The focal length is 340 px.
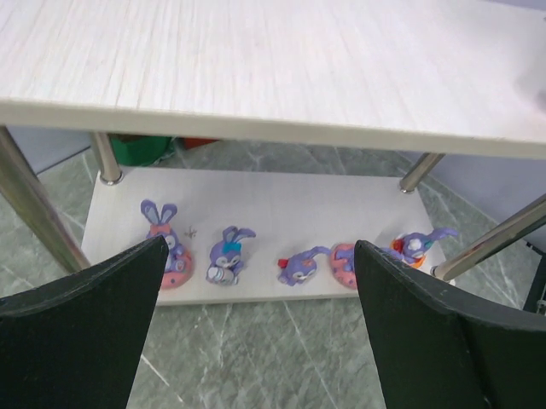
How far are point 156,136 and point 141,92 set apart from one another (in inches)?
14.97

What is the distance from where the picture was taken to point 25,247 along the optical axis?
17.83 inches

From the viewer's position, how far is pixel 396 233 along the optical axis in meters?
0.506

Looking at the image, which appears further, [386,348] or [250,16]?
[250,16]

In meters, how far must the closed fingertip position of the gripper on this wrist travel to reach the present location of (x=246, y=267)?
0.288

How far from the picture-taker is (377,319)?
4.53 inches

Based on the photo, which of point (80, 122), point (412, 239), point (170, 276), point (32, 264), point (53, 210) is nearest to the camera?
point (80, 122)

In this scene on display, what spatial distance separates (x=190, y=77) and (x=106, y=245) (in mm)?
305

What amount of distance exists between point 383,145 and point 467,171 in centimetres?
57.3

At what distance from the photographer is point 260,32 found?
21.6cm

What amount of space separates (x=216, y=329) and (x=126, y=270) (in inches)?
14.26

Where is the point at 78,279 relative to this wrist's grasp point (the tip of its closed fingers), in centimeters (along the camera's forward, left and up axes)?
(-5.5, 4.9, -0.3)

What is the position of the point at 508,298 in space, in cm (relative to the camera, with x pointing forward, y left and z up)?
(55.6, -39.8, -15.5)

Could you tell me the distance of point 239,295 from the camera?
40.7cm

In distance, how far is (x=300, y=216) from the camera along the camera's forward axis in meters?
0.489

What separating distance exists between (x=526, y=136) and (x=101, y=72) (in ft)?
0.828

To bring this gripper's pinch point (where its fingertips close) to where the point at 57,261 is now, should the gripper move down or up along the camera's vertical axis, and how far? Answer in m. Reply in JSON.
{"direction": "down", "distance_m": 0.032}

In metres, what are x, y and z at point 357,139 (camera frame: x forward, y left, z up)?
(0.189, -0.048, 0.038)

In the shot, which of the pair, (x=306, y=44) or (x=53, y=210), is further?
(x=53, y=210)

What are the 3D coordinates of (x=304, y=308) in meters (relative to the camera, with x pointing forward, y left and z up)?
(0.480, -0.046, -0.147)

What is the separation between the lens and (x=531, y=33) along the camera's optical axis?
304mm

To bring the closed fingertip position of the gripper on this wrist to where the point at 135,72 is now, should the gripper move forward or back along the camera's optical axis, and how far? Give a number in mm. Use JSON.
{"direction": "forward", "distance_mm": 23}

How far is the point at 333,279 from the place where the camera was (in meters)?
0.442

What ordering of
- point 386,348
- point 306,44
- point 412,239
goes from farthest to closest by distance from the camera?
point 412,239 → point 306,44 → point 386,348

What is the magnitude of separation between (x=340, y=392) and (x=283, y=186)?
294 millimetres

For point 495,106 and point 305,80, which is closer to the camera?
point 305,80

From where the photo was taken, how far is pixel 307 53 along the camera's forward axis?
0.701 feet
